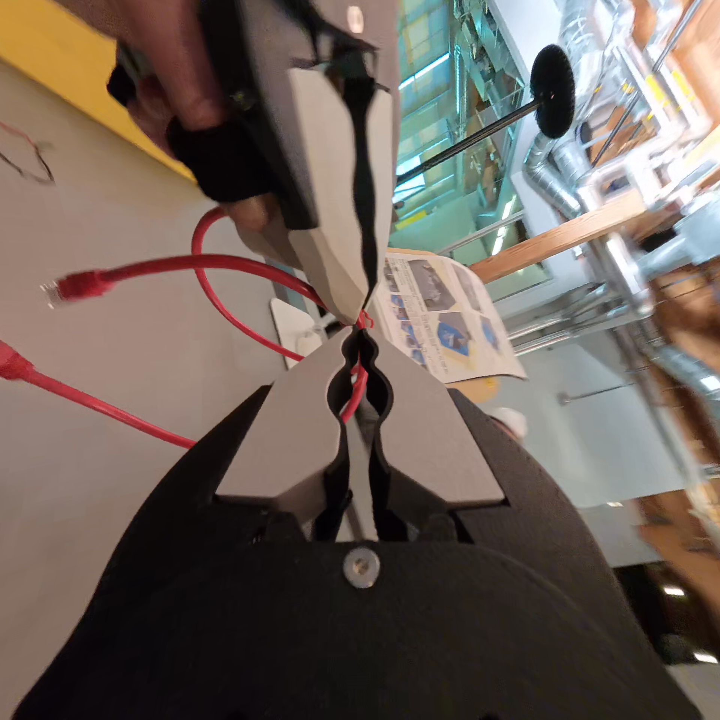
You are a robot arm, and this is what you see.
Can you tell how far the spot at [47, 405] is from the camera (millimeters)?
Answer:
210 mm
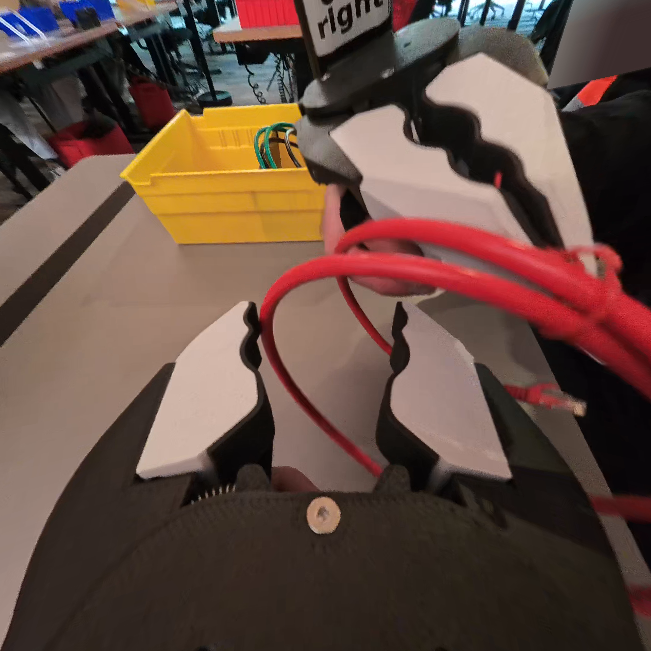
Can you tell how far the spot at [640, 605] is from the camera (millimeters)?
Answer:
162 mm
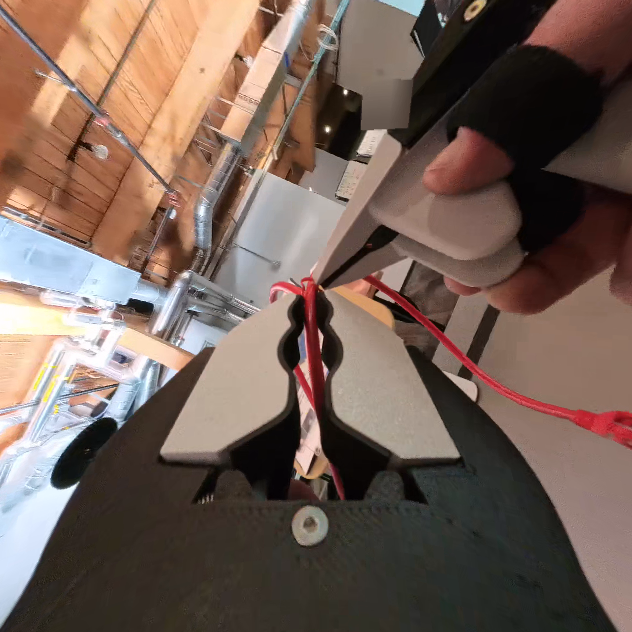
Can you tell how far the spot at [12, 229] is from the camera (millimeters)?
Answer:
1488 mm
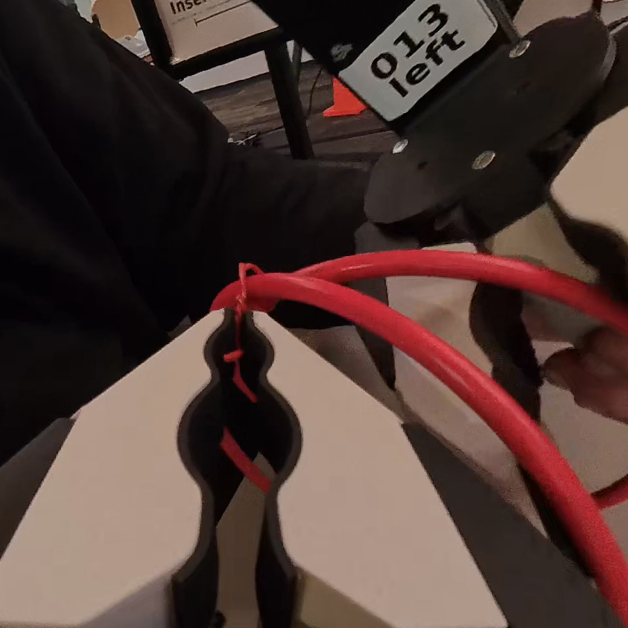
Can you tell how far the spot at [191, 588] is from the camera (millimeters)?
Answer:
66 mm
